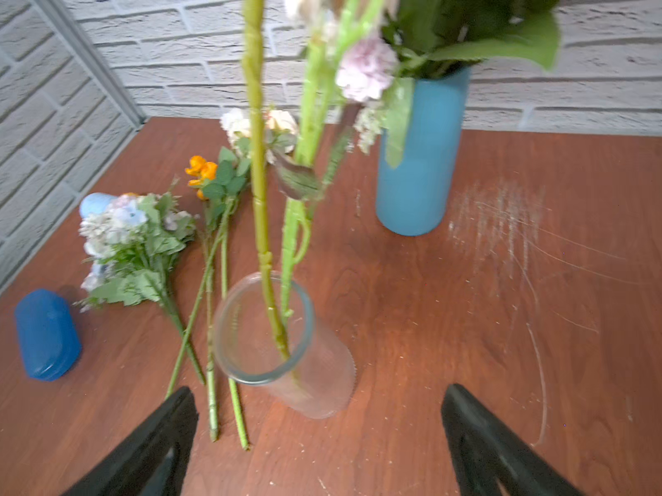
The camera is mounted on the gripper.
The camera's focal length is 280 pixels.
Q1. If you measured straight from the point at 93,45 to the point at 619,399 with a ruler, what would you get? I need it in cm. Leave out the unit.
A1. 106.9

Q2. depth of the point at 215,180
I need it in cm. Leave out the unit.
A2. 49.5

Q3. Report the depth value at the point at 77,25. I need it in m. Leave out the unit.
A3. 0.579

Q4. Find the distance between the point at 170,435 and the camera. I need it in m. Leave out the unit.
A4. 0.078

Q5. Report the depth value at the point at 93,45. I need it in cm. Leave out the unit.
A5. 61.2

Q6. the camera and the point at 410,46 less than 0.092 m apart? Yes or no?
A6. no

